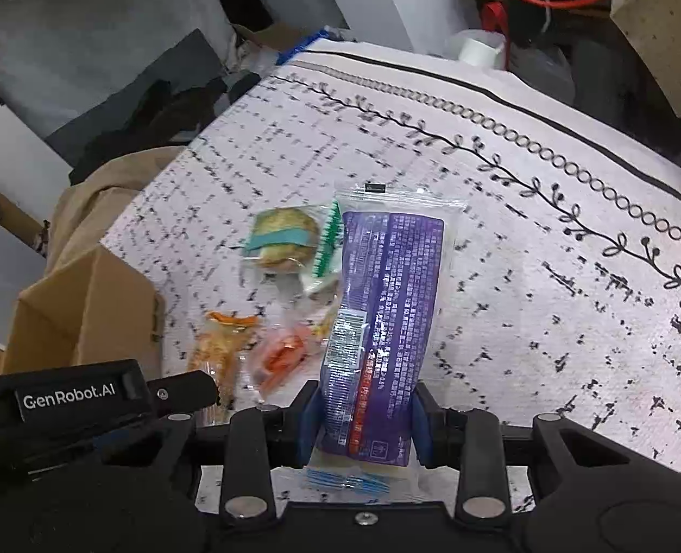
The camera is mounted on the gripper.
- How far into the scene is the orange cracker pack at pixel (221, 349), counting from the camera? Use a full sentence.
- The picture puts the orange cracker pack at pixel (221, 349) at a depth of 274mm.
- What depth would a depth sensor at the camera report for the round biscuit pack at pixel (281, 243)? Use a full sentence.
- Along the camera's viewing axis, the round biscuit pack at pixel (281, 243) is 271mm out.
- Compute the depth of the patterned tablecloth at pixel (598, 270) in camera coordinates. Use a full sentence.
- By my estimate, the patterned tablecloth at pixel (598, 270) is 206mm from the camera.
- Quick sanity check: the purple snack packet at pixel (386, 315) more than 70mm out from the camera?
- yes
- Is the point at (382, 138) at a shallower depth than the point at (193, 383)?
- no
- Between the point at (574, 349) and the point at (508, 303), which is further from where the shot was taken? Use a full sentence.
- Of the pair the point at (508, 303) and the point at (574, 349), the one farther out is the point at (508, 303).
- What distance is the point at (158, 130) from the camera at? Use a full sentence.
- The camera is separated from the point at (158, 130) by 1332mm.
- What's the camera depth reading for the point at (381, 43)? Use a full sentence.
- By my estimate, the point at (381, 43) is 864mm from the camera.
